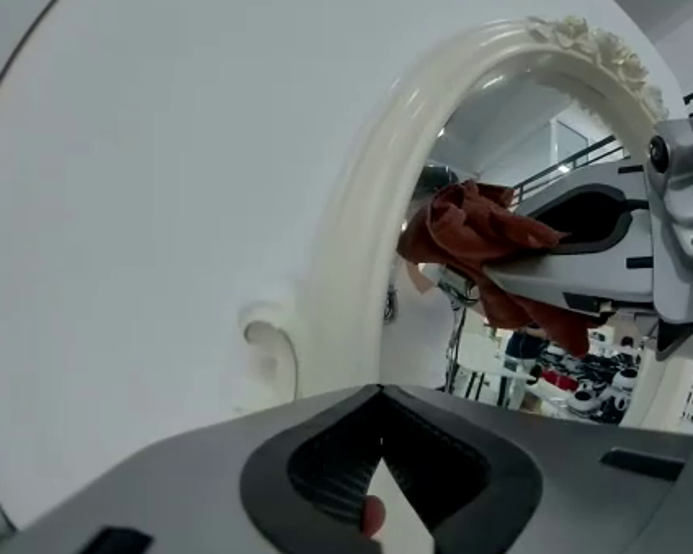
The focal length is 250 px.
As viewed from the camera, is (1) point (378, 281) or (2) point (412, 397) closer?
(2) point (412, 397)

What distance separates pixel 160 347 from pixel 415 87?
0.835ft

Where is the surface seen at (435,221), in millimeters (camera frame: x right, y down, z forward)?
(47, -29, 123)

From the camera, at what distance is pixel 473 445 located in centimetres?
6.0

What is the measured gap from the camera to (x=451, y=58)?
0.14m

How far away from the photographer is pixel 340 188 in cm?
14.3

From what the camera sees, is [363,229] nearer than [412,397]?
No

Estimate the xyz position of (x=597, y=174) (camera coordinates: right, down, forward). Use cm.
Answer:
(14.3, -5.9, 9.2)

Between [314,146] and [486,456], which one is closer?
[486,456]

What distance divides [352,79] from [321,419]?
0.655 ft

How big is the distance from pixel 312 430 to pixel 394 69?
215 millimetres

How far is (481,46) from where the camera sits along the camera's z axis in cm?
13.6

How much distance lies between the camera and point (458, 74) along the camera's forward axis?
0.14 metres

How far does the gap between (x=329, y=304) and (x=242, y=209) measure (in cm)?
8.1

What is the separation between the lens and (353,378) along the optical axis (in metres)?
0.15

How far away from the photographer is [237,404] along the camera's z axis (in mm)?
154

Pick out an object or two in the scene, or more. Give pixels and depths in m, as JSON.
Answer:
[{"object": "cloth", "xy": [482, 229], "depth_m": 0.115}]

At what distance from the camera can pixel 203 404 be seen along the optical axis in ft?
0.51
